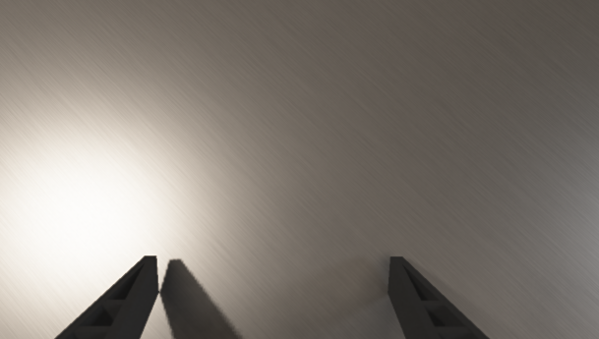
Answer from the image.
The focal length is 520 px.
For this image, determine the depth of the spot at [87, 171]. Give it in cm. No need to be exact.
16 cm
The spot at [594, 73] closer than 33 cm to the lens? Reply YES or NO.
YES
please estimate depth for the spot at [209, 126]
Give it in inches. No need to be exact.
7 in
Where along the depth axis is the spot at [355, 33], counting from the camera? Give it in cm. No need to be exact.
17 cm
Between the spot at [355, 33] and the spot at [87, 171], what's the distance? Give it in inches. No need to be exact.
4 in
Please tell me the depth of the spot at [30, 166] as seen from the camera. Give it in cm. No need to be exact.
16 cm
